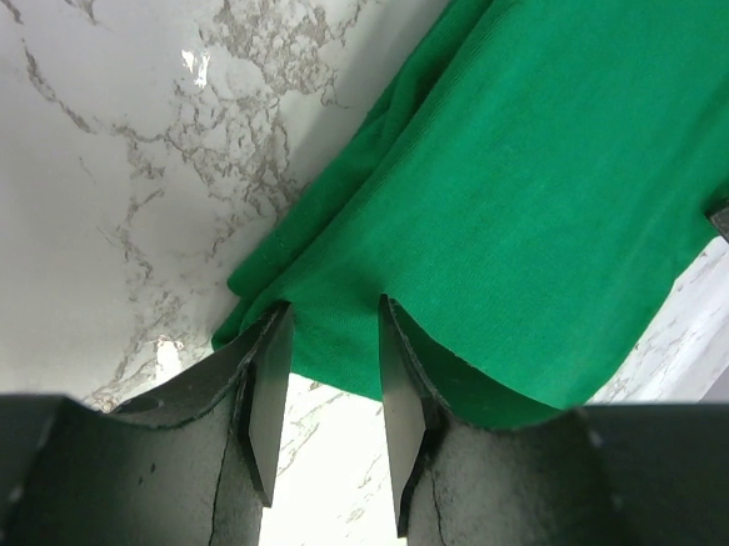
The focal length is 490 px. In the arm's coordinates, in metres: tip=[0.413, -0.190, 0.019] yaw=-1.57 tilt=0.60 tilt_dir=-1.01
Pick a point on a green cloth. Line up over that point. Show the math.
Green cloth: pixel (522, 191)
Spot straight below the gripper: (329, 310)
Offset right in the picture ≈ 0.069 m
Offset up in the picture ≈ 0.025 m
Picture right, in the arm's axes = (cos(yaw), sin(yaw)) = (cos(-1.57), sin(-1.57)) = (0.001, -1.000)
Picture up, in the arm's axes = (-sin(yaw), cos(yaw)) = (1.000, 0.001)
Move = offset right × picture right + offset up × picture up = 0.069 × (0.001, -1.000) + 0.025 × (1.000, 0.001) = (0.025, -0.069) m
Target = tip + move = (0.413, -0.190) + (0.025, -0.069) = (0.438, -0.259) m
Length of the move = √(0.025² + (-0.069)²) = 0.073 m
Lined up before the move (within 0.02 m)? 0.073 ≥ 0.02, so no
